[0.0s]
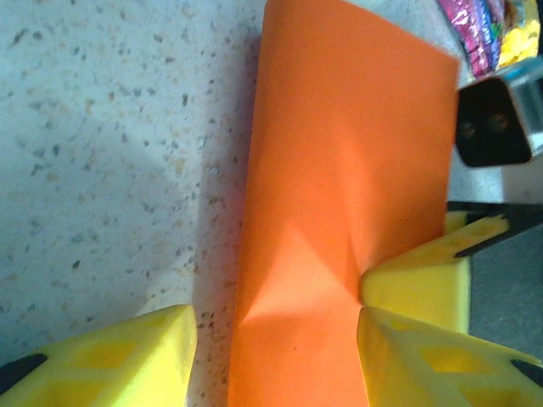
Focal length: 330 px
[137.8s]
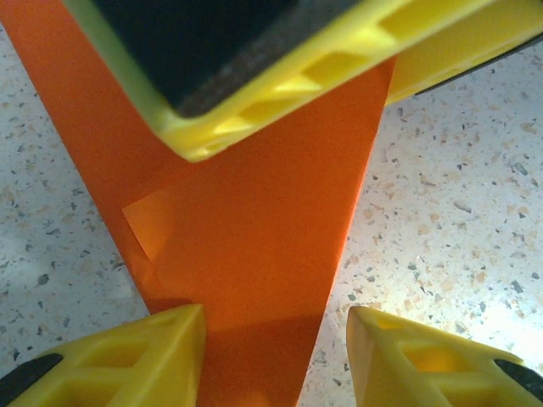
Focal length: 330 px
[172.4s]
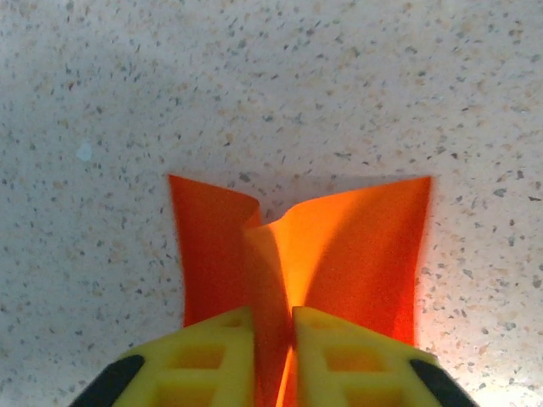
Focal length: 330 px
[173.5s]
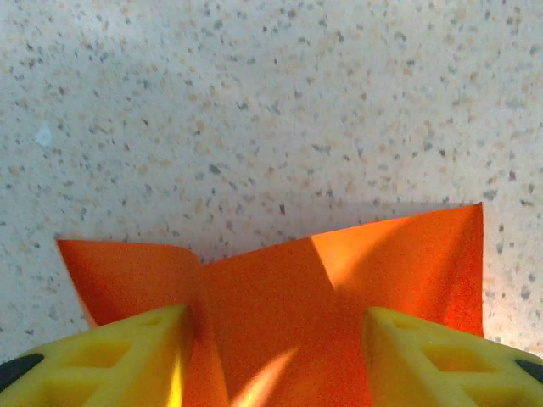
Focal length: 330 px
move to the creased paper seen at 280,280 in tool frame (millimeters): right by 1; up by 4; forward by 14
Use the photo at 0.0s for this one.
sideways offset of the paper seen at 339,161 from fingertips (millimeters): right by 24
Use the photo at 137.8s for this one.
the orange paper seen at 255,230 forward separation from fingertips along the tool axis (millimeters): 23
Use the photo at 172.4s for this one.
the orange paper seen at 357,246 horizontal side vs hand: right
